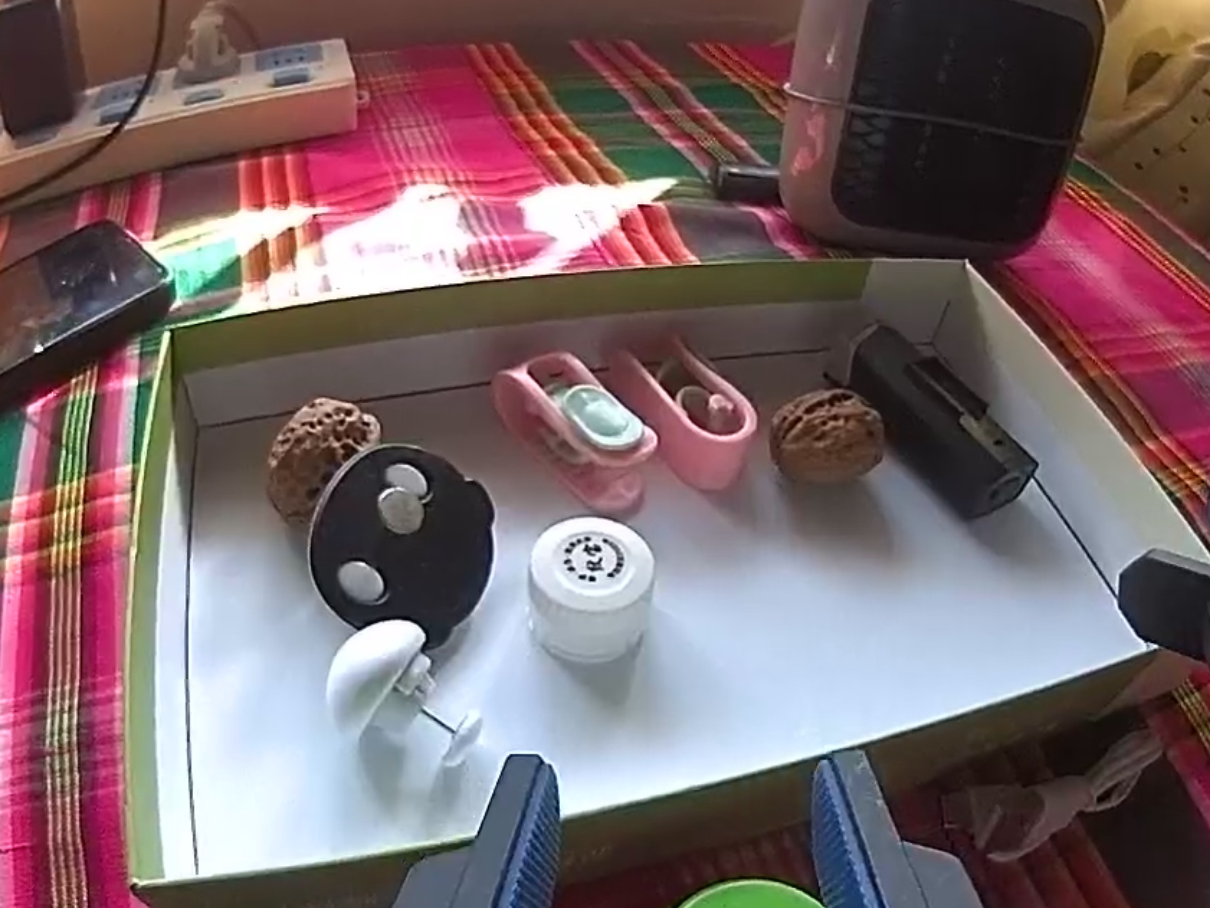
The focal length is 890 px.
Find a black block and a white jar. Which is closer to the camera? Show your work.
Black block: at (943, 425), depth ≈ 23.3 cm
White jar: at (590, 586), depth ≈ 18.2 cm
Comparison: 18.2 < 23.3
Closer to the camera: white jar
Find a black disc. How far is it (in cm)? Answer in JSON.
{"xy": [403, 536], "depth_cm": 18.2}
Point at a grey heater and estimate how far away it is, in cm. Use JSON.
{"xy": [935, 79], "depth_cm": 27.1}
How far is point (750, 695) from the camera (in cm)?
19.2
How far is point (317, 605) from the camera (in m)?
0.189
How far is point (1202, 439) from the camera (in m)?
0.294
